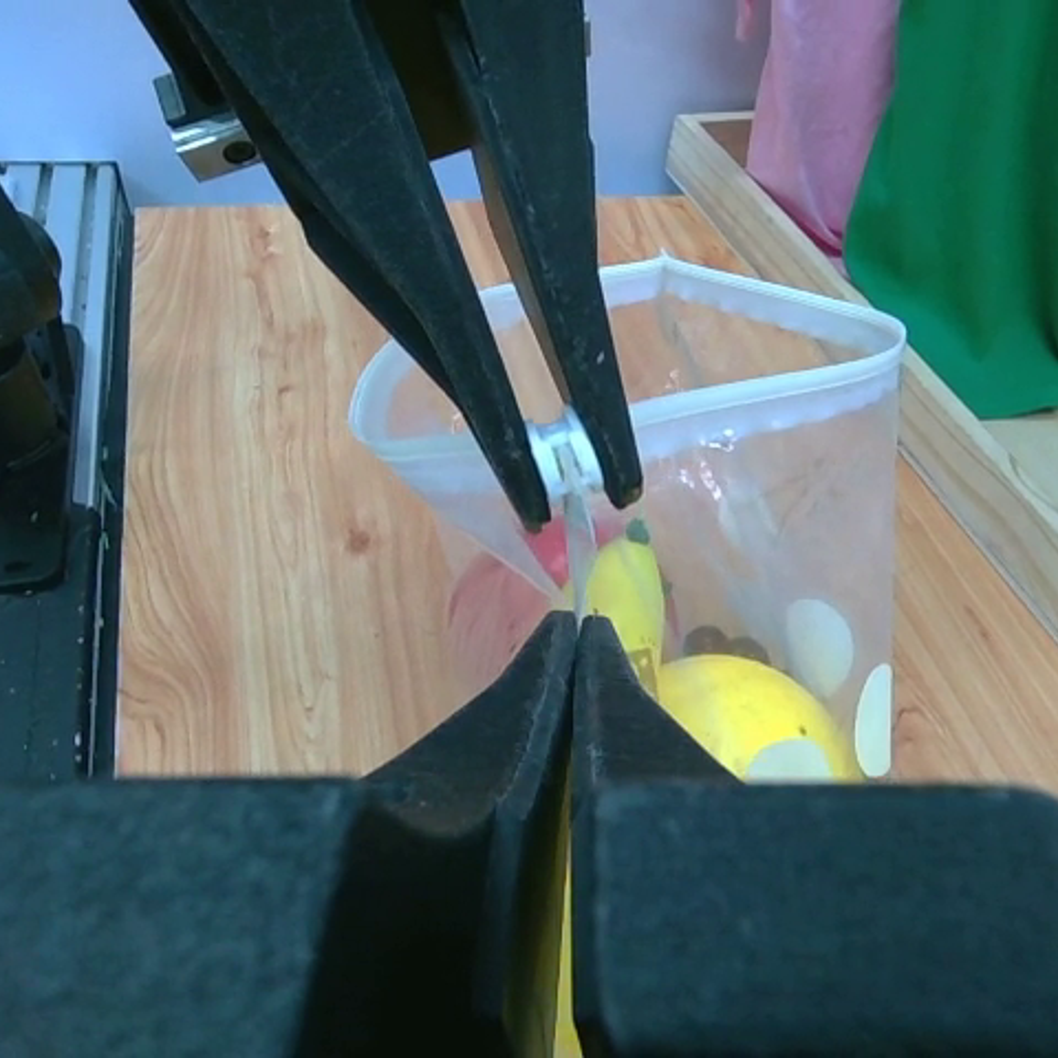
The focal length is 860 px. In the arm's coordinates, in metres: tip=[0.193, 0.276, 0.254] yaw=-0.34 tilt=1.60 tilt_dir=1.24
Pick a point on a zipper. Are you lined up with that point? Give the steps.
Zipper: pixel (563, 457)
Where the gripper would land if lowered vertically: (477, 996)
Offset right in the image ≈ -0.007 m (as if seen from straight overhead; perspective puts the point's pixel right of the landing spot)
Offset up in the image ≈ 0.014 m
Image right, in the arm's axes = (cos(yaw), sin(yaw)) = (cos(-0.34), sin(-0.34)) = (0.943, -0.333)
Image up, in the arm's axes = (-sin(yaw), cos(yaw)) = (0.333, 0.943)
Move = offset right × image right + offset up × image up = -0.007 × (0.943, -0.333) + 0.014 × (0.333, 0.943) = (-0.002, 0.016) m
Goal = tip + move = (0.193, 0.276) + (-0.002, 0.016) = (0.191, 0.292) m
Length of the move = √((-0.002)² + 0.016²) = 0.016 m
Lined up (within 0.02 m)? 0.016 < 0.02, so yes
